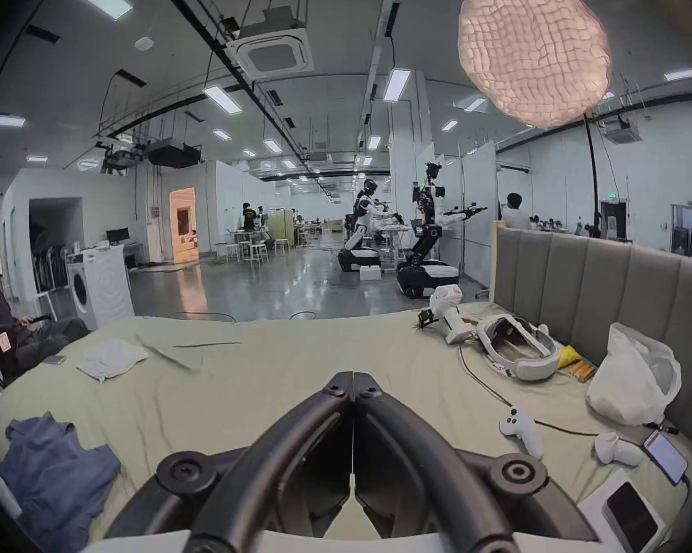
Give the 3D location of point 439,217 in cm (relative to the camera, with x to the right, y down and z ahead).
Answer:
(97.2, -61.9, 232.3)

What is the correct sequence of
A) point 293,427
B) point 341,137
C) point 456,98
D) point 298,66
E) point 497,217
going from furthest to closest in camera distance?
point 341,137 → point 456,98 → point 298,66 → point 497,217 → point 293,427

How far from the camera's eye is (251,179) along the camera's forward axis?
6.412 meters

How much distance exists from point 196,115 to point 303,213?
4354 mm

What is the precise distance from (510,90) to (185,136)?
754.7 centimetres

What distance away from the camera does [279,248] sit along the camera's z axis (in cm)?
644.7

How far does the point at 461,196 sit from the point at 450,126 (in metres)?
4.059

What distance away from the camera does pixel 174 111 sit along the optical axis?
4.264 m

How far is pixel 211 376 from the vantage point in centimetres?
55.6

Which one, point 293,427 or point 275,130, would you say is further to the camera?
point 275,130

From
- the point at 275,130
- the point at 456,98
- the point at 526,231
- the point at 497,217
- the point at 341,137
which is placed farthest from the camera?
the point at 341,137

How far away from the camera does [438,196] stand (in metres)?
2.227

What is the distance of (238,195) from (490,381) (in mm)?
7641

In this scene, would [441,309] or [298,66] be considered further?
[298,66]

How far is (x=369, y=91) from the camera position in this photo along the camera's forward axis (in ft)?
14.980

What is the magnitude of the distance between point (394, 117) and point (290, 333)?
617.3 cm

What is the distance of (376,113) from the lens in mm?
5596

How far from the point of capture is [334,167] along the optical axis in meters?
6.761

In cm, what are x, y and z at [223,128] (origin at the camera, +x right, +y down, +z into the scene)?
(-367.2, -430.7, 560.8)

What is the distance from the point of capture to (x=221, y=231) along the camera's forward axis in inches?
239.41

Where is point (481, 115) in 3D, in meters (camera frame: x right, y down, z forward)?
(3.885, -4.655, 5.165)

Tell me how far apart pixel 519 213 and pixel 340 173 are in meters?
5.186

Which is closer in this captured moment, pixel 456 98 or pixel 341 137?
pixel 456 98
